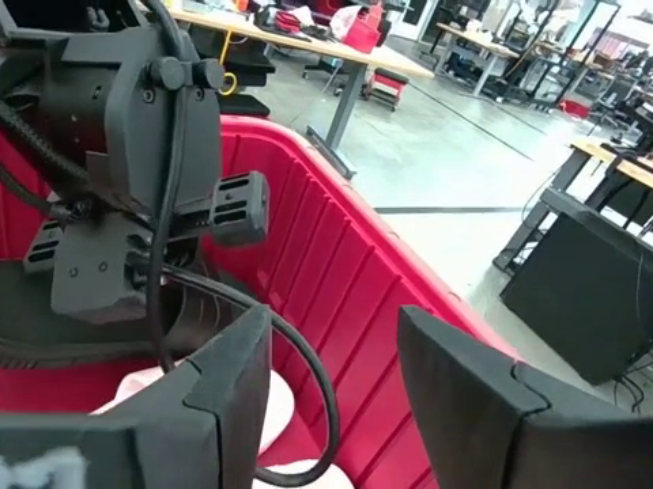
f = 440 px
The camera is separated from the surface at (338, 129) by 3.00 meters.
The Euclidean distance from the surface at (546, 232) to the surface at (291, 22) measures 1.68 meters.
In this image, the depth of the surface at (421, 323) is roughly 0.09 meters.
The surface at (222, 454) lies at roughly 0.06 meters from the camera.
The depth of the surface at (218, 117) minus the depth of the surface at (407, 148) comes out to -3.55 meters.
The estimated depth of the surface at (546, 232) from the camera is 2.20 meters.
